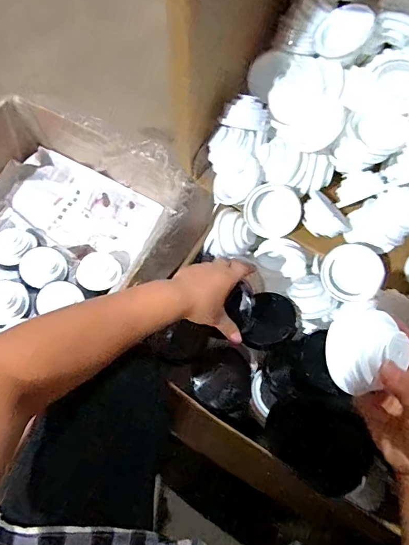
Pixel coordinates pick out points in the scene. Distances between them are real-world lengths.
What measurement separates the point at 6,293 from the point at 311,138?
57.6cm

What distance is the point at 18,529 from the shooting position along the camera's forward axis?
0.379 m

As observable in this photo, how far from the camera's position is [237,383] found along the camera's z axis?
1.830 ft

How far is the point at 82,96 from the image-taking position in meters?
1.282

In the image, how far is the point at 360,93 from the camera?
0.575 m

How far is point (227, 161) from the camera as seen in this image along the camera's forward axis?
0.619 meters

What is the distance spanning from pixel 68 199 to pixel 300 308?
1.797 ft

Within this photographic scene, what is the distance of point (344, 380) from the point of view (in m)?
0.345

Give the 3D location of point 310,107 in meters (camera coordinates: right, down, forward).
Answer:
(0.155, -0.241, 0.580)

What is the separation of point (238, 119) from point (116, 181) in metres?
0.339

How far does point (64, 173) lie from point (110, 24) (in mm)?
698

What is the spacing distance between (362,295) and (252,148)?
0.272 metres

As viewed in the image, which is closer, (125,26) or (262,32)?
(262,32)

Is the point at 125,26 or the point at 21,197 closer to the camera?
the point at 21,197

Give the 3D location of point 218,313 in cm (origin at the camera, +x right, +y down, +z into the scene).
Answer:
(1.7, 5.3, 50.3)

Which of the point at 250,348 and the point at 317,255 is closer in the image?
the point at 250,348

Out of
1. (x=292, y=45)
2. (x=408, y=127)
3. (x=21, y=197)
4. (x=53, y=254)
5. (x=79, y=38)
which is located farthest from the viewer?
(x=79, y=38)

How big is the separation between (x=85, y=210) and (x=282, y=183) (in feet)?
1.446

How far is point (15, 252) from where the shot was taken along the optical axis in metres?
0.754

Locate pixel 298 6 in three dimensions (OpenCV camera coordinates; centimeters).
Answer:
(14.2, -40.2, 59.8)

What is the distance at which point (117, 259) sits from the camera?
77.4cm

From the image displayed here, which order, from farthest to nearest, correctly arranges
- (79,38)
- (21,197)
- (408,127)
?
(79,38) > (21,197) > (408,127)

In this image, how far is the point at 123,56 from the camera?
4.212ft
